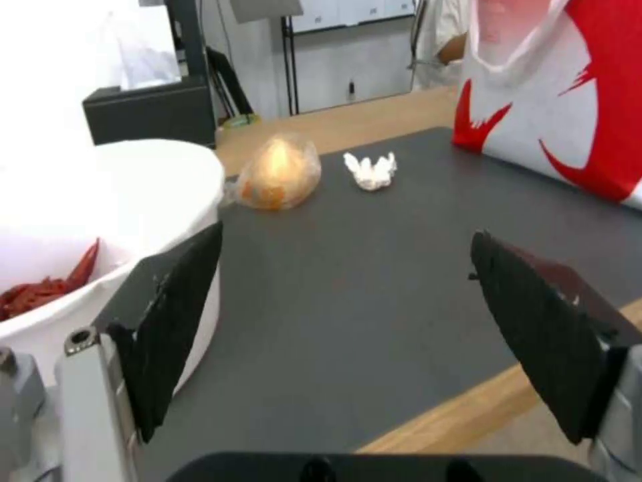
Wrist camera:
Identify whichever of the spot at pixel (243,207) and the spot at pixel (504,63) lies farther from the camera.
The spot at pixel (243,207)
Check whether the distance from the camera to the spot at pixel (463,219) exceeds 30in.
No
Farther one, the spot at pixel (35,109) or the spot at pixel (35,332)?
The spot at pixel (35,109)
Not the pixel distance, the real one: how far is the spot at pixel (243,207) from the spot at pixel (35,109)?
Roughly 20.0in
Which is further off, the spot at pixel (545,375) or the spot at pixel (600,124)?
The spot at pixel (600,124)
